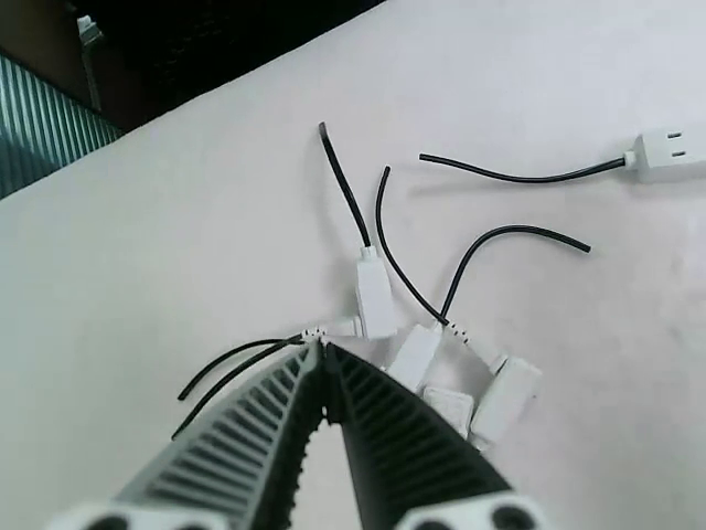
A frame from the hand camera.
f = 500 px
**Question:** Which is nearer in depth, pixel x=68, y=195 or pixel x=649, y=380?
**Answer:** pixel x=649, y=380

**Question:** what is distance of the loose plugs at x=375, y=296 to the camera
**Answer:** 11.5 inches

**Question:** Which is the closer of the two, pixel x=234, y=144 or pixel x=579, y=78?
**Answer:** pixel x=579, y=78

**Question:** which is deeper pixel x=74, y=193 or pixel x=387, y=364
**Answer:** pixel x=74, y=193

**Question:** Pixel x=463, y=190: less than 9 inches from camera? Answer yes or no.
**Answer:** no

